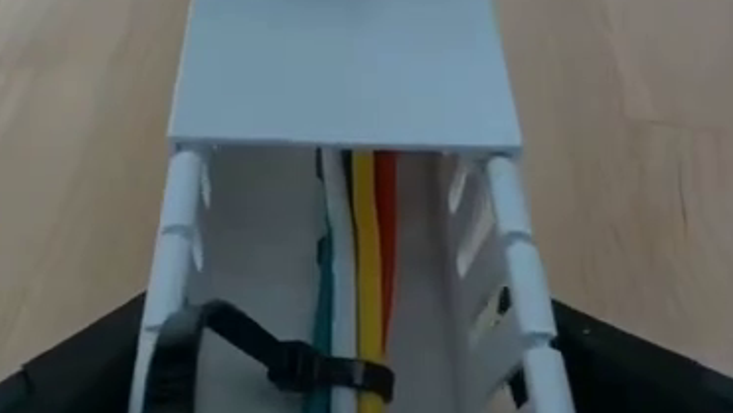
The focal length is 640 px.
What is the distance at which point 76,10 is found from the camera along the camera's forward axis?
166mm

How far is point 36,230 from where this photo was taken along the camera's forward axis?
0.128 m

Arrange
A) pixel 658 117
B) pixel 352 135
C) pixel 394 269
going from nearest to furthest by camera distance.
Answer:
1. pixel 352 135
2. pixel 394 269
3. pixel 658 117

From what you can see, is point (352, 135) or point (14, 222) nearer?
point (352, 135)

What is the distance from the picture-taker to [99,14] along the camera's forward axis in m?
0.166

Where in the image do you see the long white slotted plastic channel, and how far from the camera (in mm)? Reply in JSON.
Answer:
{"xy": [510, 281], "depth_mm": 93}

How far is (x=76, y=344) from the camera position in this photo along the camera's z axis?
7.8cm

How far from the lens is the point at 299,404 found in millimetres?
112

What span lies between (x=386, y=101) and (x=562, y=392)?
0.047m

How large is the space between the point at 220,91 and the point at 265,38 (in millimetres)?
14

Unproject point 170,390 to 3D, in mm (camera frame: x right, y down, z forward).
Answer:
(-23, 22, 73)

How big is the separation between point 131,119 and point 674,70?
0.138 m

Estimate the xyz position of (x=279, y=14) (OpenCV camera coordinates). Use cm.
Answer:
(-1.5, -3.2, 10.7)

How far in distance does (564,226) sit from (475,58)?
0.172ft

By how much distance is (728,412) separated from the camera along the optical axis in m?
0.070

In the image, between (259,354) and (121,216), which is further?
(121,216)

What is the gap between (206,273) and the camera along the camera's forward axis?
0.411 feet

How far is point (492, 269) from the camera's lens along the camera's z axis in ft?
0.330

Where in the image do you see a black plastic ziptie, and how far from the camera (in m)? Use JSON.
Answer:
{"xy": [313, 368], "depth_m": 0.107}
